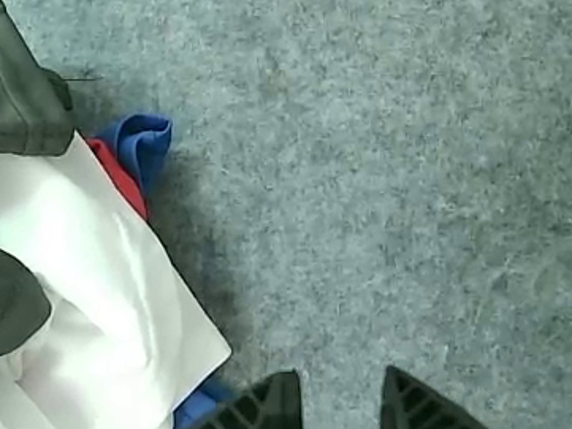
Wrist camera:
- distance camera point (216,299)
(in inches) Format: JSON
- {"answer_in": 11.9}
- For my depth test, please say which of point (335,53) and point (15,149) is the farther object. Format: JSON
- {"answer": "point (335,53)"}
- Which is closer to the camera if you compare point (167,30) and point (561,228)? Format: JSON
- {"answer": "point (561,228)"}
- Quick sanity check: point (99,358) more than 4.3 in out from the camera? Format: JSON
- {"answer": true}
